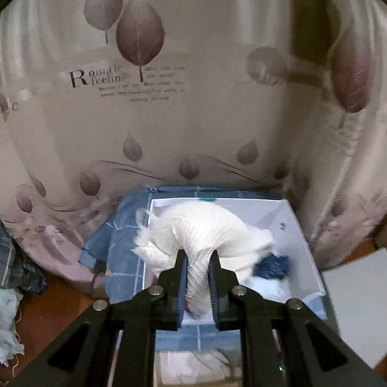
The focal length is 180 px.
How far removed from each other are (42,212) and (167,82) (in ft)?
1.712

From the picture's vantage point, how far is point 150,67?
0.914 ft

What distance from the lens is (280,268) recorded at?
303mm

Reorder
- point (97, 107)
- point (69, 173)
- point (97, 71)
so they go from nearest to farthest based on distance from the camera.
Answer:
point (97, 71) < point (97, 107) < point (69, 173)

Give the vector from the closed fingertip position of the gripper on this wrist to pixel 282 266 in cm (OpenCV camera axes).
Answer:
(17.2, 9.7, 17.7)

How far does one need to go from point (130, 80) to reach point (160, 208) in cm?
26.6

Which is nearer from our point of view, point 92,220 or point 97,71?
point 97,71

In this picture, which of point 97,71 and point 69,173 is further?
point 69,173

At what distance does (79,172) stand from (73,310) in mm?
696

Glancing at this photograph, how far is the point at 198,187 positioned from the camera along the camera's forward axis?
1.810ft

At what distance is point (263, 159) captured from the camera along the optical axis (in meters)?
0.459

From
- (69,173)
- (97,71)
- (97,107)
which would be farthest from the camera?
(69,173)

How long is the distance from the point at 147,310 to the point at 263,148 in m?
0.445

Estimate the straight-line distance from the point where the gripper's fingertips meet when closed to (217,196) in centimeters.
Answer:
39.3

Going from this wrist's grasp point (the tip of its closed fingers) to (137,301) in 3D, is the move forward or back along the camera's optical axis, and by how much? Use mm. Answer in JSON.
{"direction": "back", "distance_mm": 60}

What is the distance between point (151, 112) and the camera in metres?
0.359

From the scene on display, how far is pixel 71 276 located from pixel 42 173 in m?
0.413

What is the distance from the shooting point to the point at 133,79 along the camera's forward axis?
295 millimetres

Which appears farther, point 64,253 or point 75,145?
point 64,253

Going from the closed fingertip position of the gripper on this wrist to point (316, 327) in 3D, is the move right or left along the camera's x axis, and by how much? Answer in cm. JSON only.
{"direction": "right", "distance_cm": 4.5}

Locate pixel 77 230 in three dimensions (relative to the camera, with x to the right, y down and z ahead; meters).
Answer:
(-0.371, 0.113, 0.495)

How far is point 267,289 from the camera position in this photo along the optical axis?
0.287 m

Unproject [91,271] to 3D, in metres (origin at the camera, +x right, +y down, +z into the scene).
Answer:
(-0.369, 0.275, 0.546)

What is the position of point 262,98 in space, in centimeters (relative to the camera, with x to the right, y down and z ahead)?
(14.3, -20.1, 32.8)

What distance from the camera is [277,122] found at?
369mm

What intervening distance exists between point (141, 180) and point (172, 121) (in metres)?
0.215

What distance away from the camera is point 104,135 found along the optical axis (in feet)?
1.264
